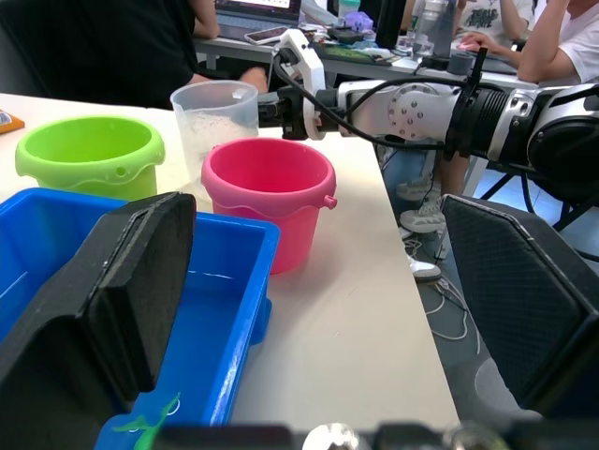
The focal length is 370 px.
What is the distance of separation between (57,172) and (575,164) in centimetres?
40.4

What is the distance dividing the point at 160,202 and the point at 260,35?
131.1 centimetres

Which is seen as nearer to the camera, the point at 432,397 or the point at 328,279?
the point at 432,397

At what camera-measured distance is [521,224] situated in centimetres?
7.1

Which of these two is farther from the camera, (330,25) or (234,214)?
(330,25)

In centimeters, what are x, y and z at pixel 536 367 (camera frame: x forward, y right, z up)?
(6.5, 4.3, -2.6)

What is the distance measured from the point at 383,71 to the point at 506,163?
33.20 inches

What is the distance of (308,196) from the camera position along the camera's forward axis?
11.75 inches

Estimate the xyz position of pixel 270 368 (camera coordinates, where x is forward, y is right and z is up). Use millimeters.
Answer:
(268, -18, -106)

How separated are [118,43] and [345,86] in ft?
2.392

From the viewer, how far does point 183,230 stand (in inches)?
3.44

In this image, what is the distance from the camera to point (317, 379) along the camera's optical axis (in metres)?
0.267

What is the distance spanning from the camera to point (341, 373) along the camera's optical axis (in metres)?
0.273

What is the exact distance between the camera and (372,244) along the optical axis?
1.304 ft

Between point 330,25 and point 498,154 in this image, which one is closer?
point 498,154

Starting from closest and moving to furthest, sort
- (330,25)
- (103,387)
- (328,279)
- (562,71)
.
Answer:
(103,387)
(328,279)
(562,71)
(330,25)

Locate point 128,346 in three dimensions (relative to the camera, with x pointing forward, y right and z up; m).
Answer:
(0.063, -0.029, -0.021)

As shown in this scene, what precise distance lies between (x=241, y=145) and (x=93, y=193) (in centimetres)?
14.1

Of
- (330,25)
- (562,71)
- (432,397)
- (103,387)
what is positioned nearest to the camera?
(103,387)

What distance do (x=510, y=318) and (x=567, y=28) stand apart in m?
1.317

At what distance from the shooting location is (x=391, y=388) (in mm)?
267

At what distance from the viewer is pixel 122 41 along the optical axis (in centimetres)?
86.7

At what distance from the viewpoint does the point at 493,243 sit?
0.250 ft
